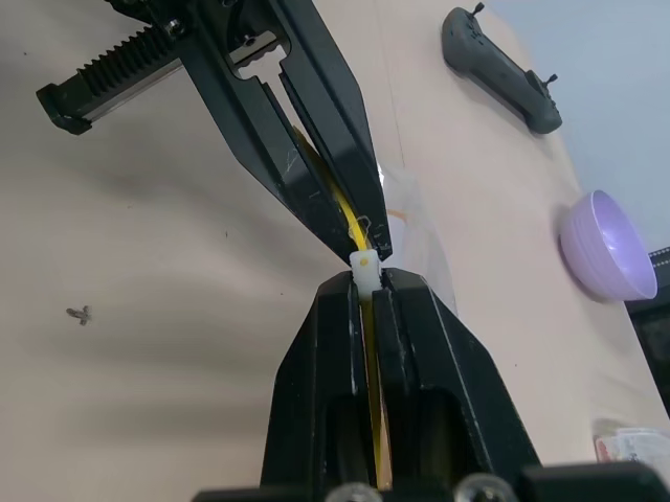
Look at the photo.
Range to the point at (459, 370) in cm? A rough figure will do. Leave out the unit.
6
Say the depth of the small white slider located at (363, 263). Give it in cm. A rough figure will do. Leave out the unit.
9
dist the point at (566, 286) to the small white slider located at (363, 263) in cm? A rough figure will do. Leave out the unit.
47
dist the point at (607, 384) to the point at (162, 395) in cm? A rough figure will do. Leave out the unit.
46
Tell me the distance between the point at (459, 370) and the point at (254, 169). Give it in cm. A rough figure will do. Leave out the unit.
7
Give the depth of the point at (603, 338) relative to the camera. Give it in cm. A rough figure will do. Leave out the unit.
48
